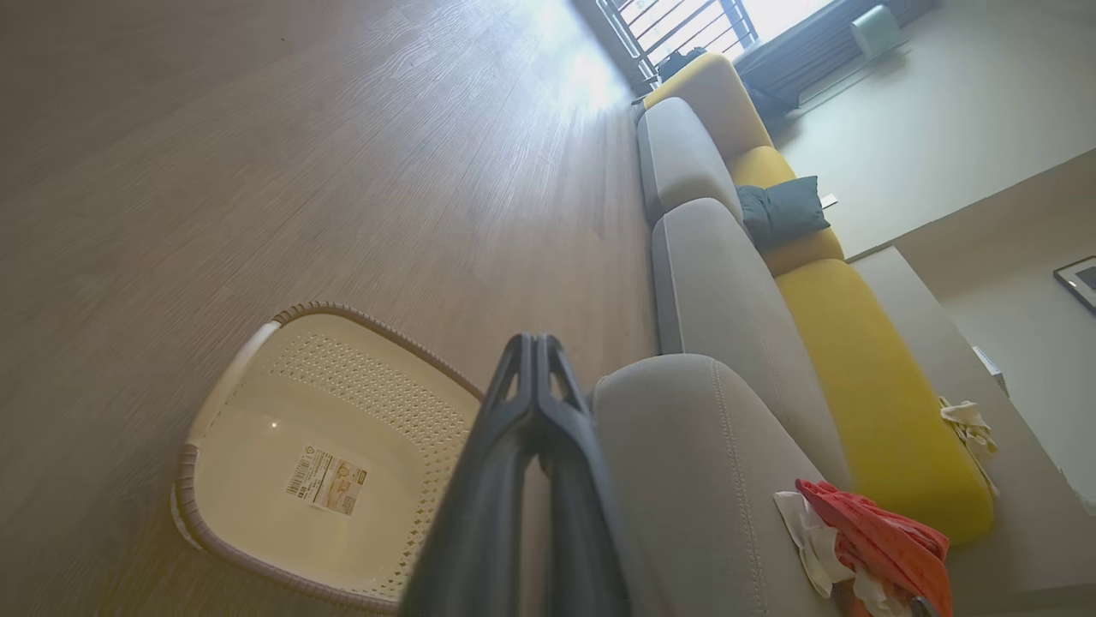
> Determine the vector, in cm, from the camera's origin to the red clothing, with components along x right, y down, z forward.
(39.1, 28.4, 45.6)
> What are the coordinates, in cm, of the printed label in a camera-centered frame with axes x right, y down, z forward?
(-24.3, 20.5, 46.6)
